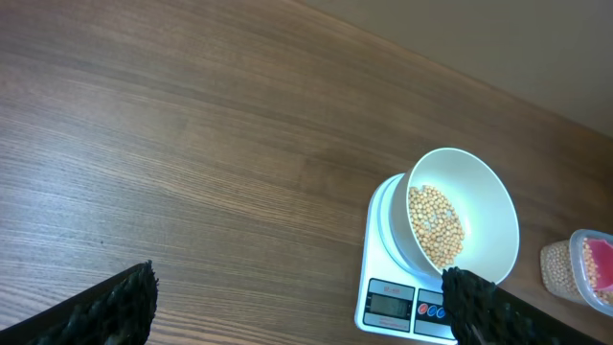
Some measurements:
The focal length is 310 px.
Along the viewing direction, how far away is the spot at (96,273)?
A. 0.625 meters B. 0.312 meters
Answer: B.
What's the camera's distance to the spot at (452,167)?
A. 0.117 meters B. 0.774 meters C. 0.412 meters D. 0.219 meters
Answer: C.
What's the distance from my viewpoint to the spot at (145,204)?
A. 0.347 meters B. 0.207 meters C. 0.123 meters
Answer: A.
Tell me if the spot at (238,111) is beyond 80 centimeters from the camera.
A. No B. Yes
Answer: A.
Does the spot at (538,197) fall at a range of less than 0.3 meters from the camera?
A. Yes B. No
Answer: B.
